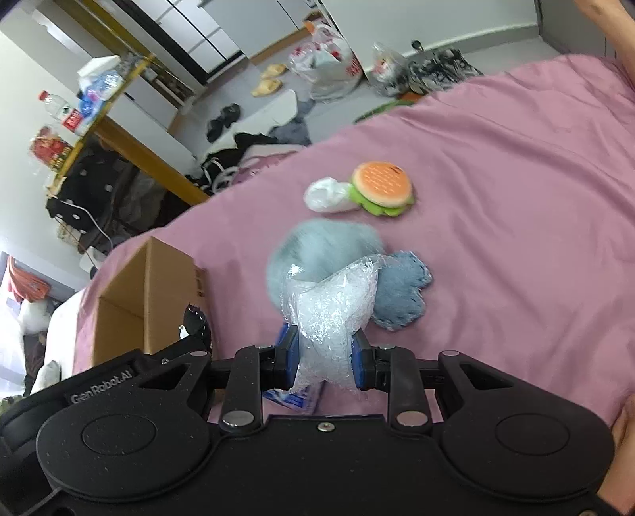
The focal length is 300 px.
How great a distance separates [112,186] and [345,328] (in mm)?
1435

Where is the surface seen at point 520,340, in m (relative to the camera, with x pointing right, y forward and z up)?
(0.133, 0.167, -0.054)

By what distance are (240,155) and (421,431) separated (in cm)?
129.6

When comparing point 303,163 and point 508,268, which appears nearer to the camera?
point 508,268

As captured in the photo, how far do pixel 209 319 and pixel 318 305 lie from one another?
0.235 meters

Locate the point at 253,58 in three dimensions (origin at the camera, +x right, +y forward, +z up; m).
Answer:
(-0.596, 1.934, 1.657)

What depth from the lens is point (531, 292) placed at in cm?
17.6

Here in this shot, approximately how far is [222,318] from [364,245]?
0.196 meters

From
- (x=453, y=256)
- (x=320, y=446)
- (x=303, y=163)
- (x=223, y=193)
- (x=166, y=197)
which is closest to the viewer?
(x=320, y=446)

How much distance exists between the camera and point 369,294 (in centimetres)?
13.8

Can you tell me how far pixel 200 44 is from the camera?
2.082 m

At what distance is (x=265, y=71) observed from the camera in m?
1.658

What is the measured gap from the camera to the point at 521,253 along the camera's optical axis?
0.191m

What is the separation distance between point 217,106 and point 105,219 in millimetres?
1400

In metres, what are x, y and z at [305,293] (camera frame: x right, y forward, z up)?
(-0.010, 0.148, -0.016)

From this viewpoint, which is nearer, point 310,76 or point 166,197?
point 310,76

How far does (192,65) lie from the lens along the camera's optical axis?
226.2 centimetres

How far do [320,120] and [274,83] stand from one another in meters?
0.645

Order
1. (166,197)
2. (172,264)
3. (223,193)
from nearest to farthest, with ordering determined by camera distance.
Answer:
(172,264), (223,193), (166,197)

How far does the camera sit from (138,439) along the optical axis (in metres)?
0.042

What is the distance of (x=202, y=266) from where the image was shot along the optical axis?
381 mm

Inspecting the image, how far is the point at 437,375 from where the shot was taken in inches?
3.35

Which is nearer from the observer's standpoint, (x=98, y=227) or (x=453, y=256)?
(x=453, y=256)
